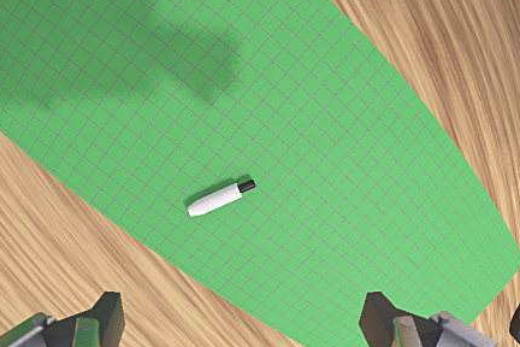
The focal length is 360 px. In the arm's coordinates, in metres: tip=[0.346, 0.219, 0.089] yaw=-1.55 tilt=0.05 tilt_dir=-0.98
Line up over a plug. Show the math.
Plug: at (219, 198)
Going straight down, the gripper lands at: (226, 196)
Error right in the image ≈ -0.005 m
Error up in the image ≈ -0.002 m
Image right, in the arm's axes = (cos(yaw), sin(yaw)) = (cos(-1.55), sin(-1.55)) = (0.021, -1.000)
Image up, in the arm's axes = (-sin(yaw), cos(yaw)) = (1.000, 0.021)
Move = error right · image right + error up · image up = -0.005 · (0.021, -1.000) + (-0.002) · (1.000, 0.021) = (-0.002, 0.005) m
Goal = tip + move = (0.346, 0.219) + (-0.002, 0.005) = (0.344, 0.224) m
Distance to move = √((-0.002)² + 0.005²) = 0.005 m
Lined up to begin with (within 0.02 m)? 0.005 < 0.02, so yes
